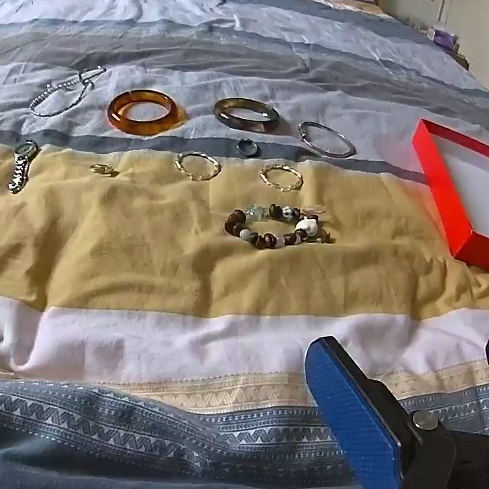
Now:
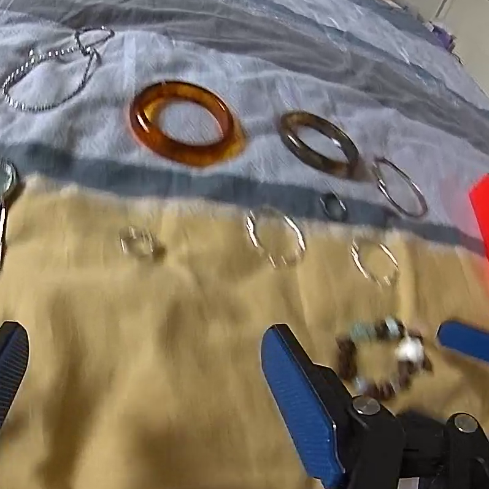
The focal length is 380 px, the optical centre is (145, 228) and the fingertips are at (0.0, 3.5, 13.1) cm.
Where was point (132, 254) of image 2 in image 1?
[96, 172]
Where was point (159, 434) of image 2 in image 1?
[95, 246]
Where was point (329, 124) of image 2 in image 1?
[261, 104]
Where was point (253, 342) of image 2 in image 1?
[163, 208]
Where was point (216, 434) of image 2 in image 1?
[131, 247]
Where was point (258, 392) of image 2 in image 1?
[163, 232]
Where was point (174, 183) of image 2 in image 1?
[131, 143]
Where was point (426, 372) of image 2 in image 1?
[324, 241]
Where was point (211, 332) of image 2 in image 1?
[135, 202]
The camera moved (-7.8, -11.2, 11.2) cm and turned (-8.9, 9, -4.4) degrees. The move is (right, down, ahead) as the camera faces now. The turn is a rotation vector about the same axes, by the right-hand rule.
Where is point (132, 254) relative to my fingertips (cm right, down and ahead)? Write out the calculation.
Match in image 1: (96, 172)
Lens distortion: small
With the camera's turn undone = (96, 172) rotated by (8.9, -9, 4.4) degrees = (38, 100)
Parallax in y = 100 − 254 = -154 px
Pixels from centre = 100 − 228 = -128 px
Depth = (focal length × move down − pixels from centre × move ahead) ÷ parallax = (380 × (-11.2) − (-128) × 11.2) ÷ (-154) = (-4256 − (-1433.6)) ÷ (-154) = -2822.4 ÷ (-154) = 18.3 cm
Right of the camera = (x − centre x) × depth ÷ focal length = (132 − 145) × 18.3 ÷ 380 = -0.6 cm
Down from the camera = (y − centre y) × depth ÷ focal length = (254 − 228) × 18.3 ÷ 380 = 1.3 cm
Offset = (right, down, depth) − fingertips = (-0.6, 1.3, 18.3) − (0.0, 3.5, 13.1) = (-0.6, -2.2, 5.2) cm
Between the fingers? no
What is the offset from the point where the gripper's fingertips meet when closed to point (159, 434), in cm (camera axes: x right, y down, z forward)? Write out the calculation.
Match in image 1: (95, 246)
Lens distortion: too large to triangulate
Depth ≈ 13.6 cm
Right of the camera ≈ 0.6 cm
Down from the camera ≈ 8.3 cm
Offset = (right, down, depth) − fingertips = (0.6, 8.3, 13.6) − (0.0, 3.5, 13.1) = (0.6, 4.8, 0.5) cm
Between the fingers? no
